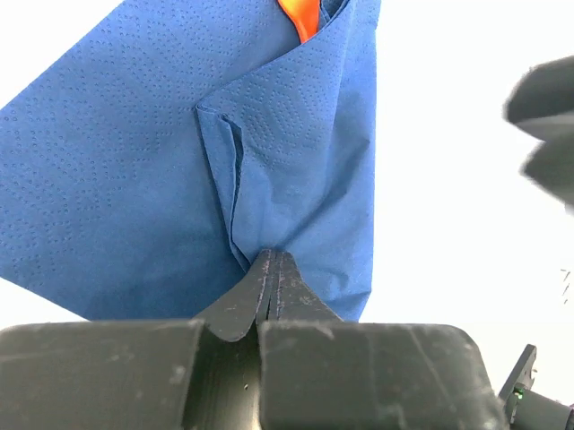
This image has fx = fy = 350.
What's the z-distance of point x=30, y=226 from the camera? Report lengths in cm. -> 9.2 centimetres.
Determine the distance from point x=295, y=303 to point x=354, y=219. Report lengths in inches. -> 3.2 inches.
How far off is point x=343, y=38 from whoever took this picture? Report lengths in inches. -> 5.2 inches.
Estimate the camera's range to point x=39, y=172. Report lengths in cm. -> 9.1 centimetres.
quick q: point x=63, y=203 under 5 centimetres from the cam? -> No.
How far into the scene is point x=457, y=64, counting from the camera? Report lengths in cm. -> 24.0 centimetres.
